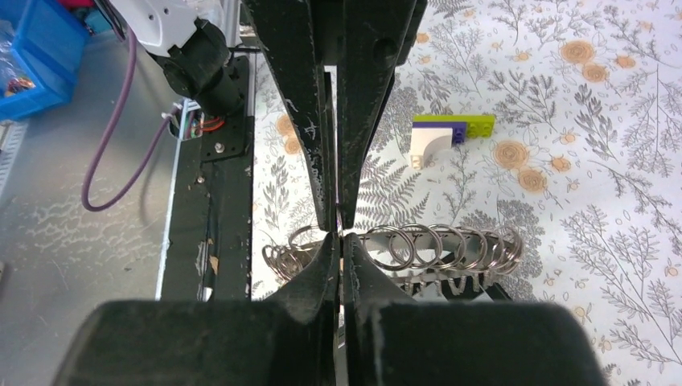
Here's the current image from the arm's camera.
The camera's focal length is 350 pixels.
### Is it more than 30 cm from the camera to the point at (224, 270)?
yes

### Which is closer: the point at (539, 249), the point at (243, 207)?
the point at (539, 249)

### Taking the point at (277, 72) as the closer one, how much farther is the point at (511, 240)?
approx. 26.4 cm

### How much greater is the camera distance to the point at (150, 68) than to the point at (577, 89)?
approx. 20.5 cm

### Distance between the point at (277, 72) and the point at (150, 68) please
approx. 65.9 cm

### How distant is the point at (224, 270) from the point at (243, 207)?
approx. 8.6 cm

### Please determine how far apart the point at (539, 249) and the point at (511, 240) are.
approx. 2.9 cm

